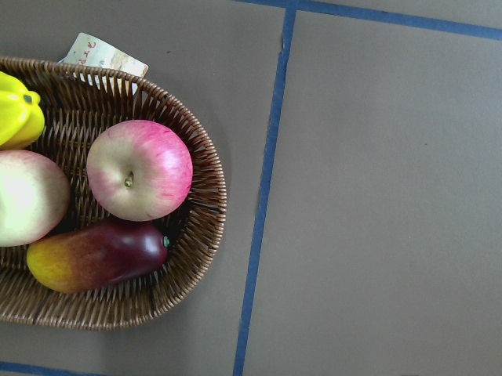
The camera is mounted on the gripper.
Width-wise, the pink apple at (x=140, y=170) comes in at 3 in.
The camera sees the paper tag at (x=89, y=51) at a depth of 13 in.
